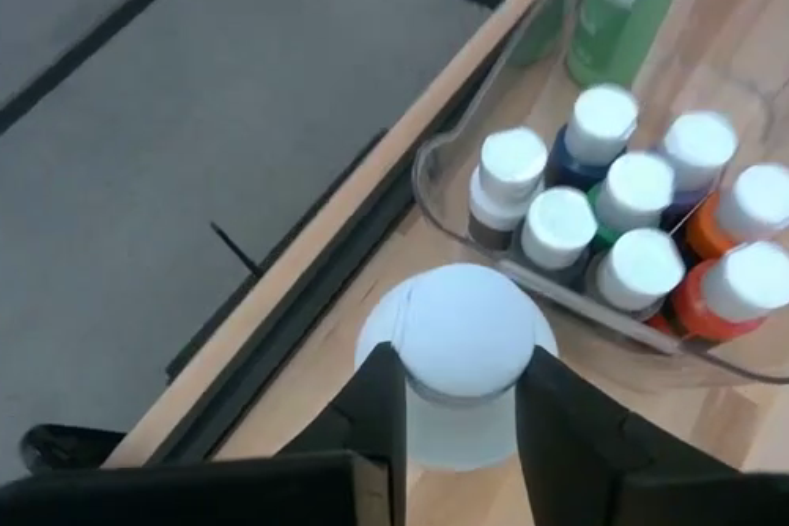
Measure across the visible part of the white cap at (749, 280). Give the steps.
True size ≈ 2.6 cm
Endpoints: (734, 249), (766, 313)
Size in the image = √((766 − 734)² + (313 − 249)²) = 72 px
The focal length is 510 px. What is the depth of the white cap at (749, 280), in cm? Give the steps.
Depth = focal length × true size ÷ size in the image = 510 × 2.6 ÷ 72 = 18.4 cm
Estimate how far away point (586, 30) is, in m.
0.306
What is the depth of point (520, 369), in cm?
9.6
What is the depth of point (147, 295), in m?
1.162
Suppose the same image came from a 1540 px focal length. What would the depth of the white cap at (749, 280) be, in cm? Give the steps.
Depth = focal length × true size ÷ size in the image = 1540 × 2.6 ÷ 72 = 55.6 cm
